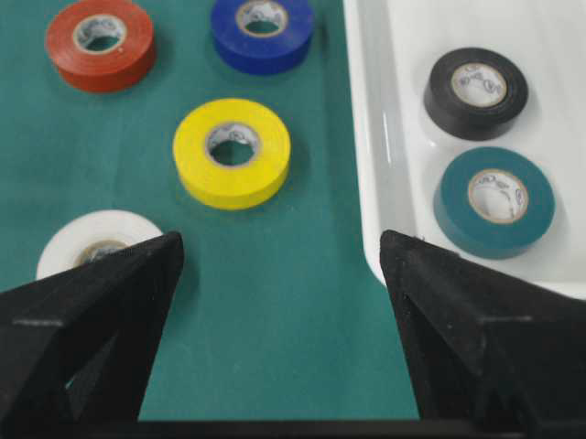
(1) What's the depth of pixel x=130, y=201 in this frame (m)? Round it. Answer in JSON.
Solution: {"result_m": 0.38}
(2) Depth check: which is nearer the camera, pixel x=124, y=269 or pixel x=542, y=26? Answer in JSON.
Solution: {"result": "pixel x=124, y=269"}
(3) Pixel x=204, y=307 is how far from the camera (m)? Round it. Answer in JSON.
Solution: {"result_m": 0.35}
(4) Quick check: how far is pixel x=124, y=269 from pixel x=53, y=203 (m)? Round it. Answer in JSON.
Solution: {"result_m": 0.28}
